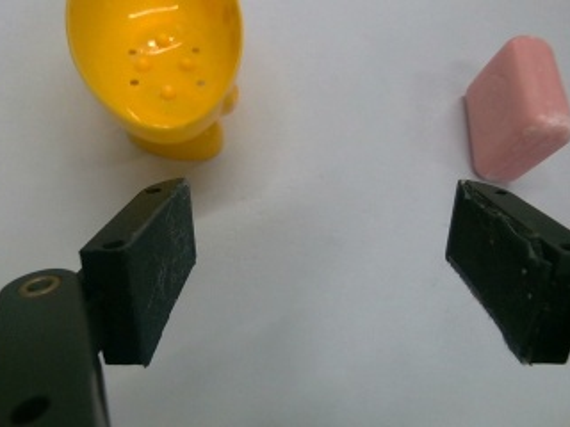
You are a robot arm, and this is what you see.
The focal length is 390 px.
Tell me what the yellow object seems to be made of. The yellow object seems to be made of shiny plastic.
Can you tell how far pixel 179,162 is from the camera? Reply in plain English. In this image, the depth of pixel 179,162 is roughly 20.2 centimeters.
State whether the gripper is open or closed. Open
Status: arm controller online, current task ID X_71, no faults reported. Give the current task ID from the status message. X_71
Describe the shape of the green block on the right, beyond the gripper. The block on the right is pink rather than green, and it has a wedge-like shape with rounded edges.
